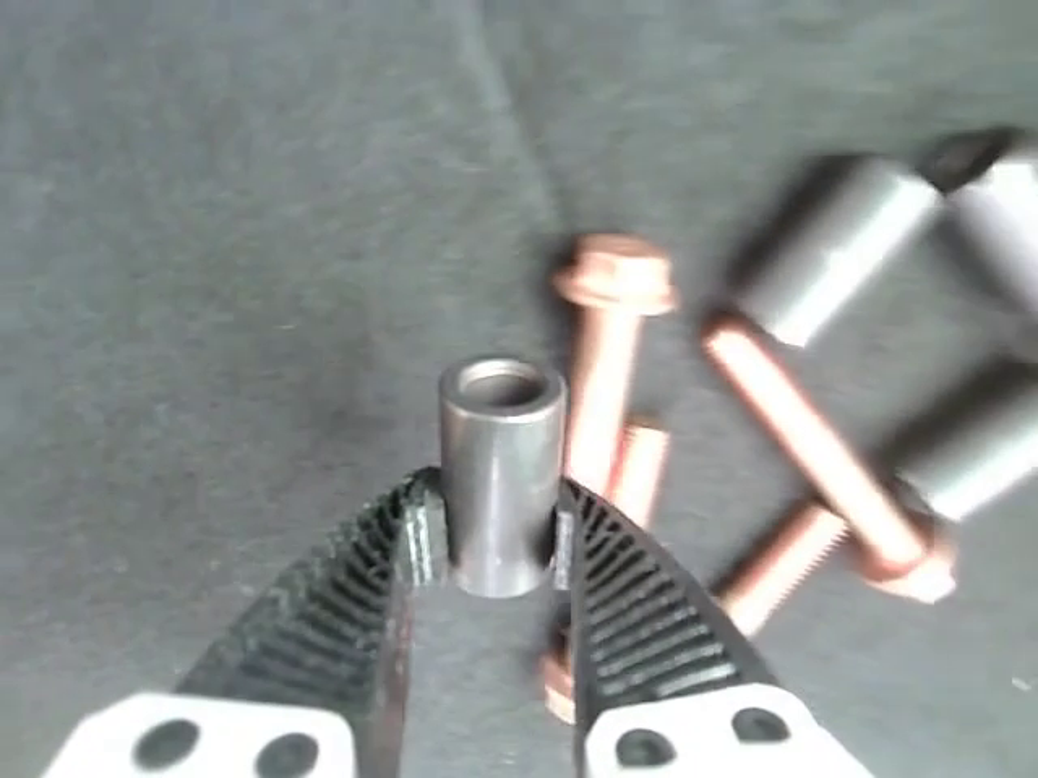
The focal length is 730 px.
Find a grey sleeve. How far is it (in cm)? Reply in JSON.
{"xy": [500, 435], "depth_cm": 10.9}
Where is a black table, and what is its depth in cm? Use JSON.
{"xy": [245, 213], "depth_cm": 14.9}
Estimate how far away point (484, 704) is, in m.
0.20
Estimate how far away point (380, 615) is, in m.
0.10
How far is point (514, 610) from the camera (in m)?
0.19
